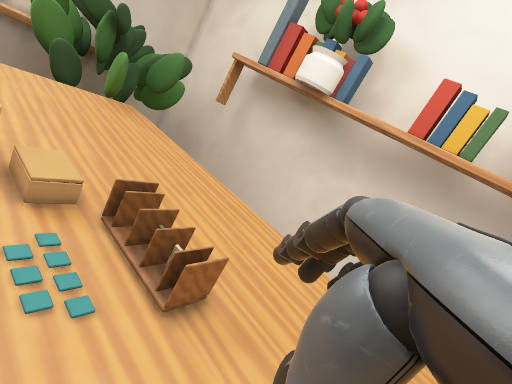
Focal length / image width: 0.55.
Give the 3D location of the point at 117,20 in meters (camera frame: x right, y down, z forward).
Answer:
(-0.701, -0.868, 1.455)

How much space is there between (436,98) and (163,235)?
1391 mm

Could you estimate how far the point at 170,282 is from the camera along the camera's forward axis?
19.53 inches

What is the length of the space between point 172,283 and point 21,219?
11.05 inches

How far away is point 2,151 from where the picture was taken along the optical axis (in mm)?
638

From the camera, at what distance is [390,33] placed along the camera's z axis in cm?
147.6

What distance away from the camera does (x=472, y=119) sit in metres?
1.248

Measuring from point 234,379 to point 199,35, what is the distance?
9.497ft

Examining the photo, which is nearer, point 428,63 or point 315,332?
point 315,332

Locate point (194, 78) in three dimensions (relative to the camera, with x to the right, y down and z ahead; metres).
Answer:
(-0.576, -1.063, 2.691)

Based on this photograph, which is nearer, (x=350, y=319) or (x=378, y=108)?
(x=350, y=319)

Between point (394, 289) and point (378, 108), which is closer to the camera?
point (394, 289)

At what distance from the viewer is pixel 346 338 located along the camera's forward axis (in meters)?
0.078

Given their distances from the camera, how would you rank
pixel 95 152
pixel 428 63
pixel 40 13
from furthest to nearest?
pixel 428 63 → pixel 40 13 → pixel 95 152

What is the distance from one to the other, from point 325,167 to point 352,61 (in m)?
0.645

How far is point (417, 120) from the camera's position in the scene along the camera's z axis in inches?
53.93

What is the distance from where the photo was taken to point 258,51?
7.458 feet

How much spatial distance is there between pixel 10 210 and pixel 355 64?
1.605 metres

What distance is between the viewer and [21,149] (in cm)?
57.5

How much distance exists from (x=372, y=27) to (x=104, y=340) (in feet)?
5.540

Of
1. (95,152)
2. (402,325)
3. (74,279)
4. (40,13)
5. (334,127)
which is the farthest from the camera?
(334,127)

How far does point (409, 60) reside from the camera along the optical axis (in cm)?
164.2

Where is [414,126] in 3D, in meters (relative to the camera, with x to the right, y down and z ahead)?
(0.759, -0.314, 1.376)
